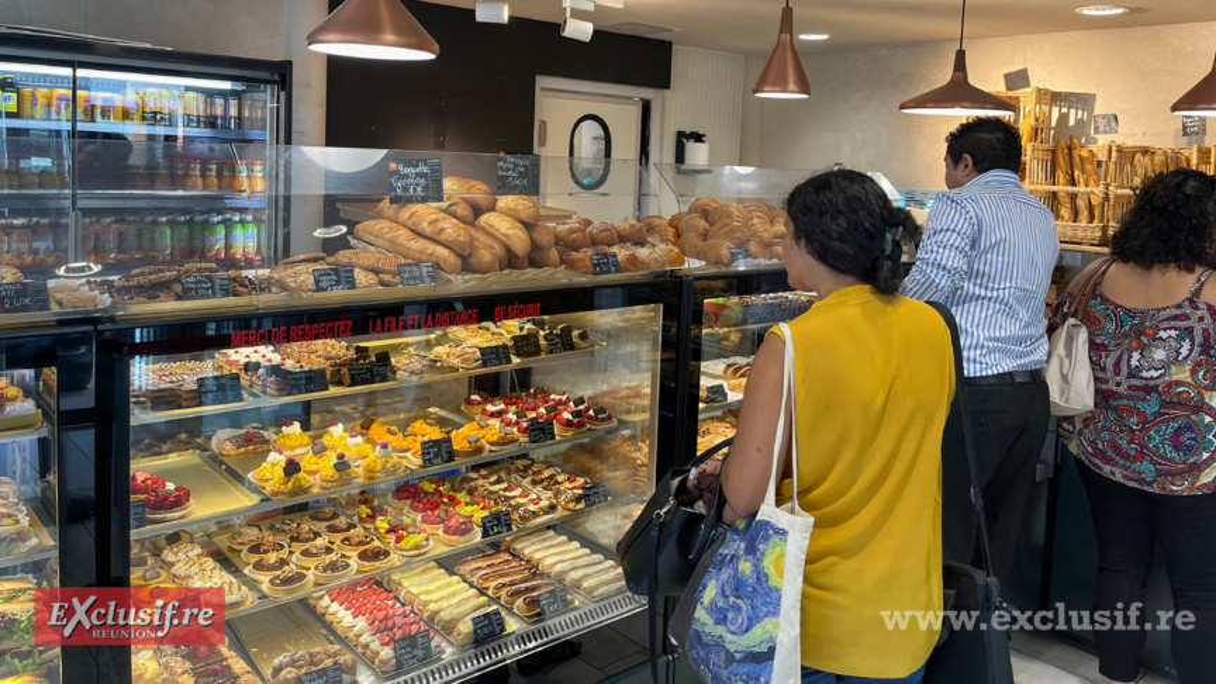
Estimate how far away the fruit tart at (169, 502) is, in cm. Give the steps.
Endpoints: (143, 502), (193, 502)
Actual size ~ 11.4 cm
Size in the image = 193 - 143 = 50 px
Focal length ~ 940 px
Distance from the camera = focal length * actual size / size in the image = 940 * 11.4 / 50 = 214.3 cm
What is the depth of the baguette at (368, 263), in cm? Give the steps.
Endpoints: (326, 258), (398, 271)
Actual size ~ 17.7 cm
Size in the image = sqrt((398 - 326)**2 + (271 - 258)**2) = 73 px
Distance from the camera = focal length * actual size / size in the image = 940 * 17.7 / 73 = 227.9 cm
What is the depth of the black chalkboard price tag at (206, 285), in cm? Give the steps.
Endpoints: (182, 287), (231, 284)
Actual size ~ 10.4 cm
Size in the image = sqrt((231 - 182)**2 + (287 - 284)**2) = 49 px
Distance from the camera = focal length * actual size / size in the image = 940 * 10.4 / 49 = 199.5 cm
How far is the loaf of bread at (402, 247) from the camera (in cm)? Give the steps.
Endpoints: (356, 225), (462, 267)
Actual size ~ 28.7 cm
Size in the image = sqrt((462 - 356)**2 + (267 - 225)**2) = 114 px
Distance from the camera = focal length * actual size / size in the image = 940 * 28.7 / 114 = 236.6 cm
